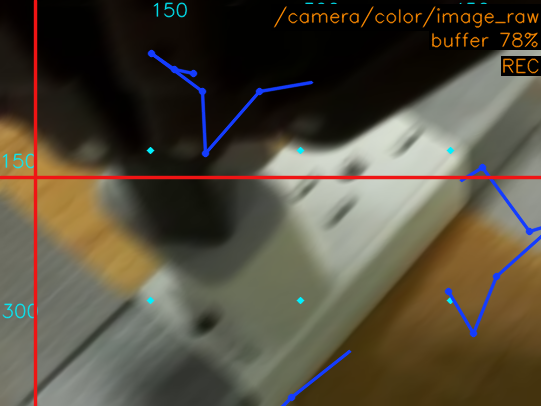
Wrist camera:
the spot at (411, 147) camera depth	220 millimeters
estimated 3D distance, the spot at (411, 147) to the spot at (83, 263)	105 millimeters
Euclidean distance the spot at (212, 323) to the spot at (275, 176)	45 millimeters
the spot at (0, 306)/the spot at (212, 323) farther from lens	the spot at (0, 306)
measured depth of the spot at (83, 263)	251 millimeters
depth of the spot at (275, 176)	222 millimeters
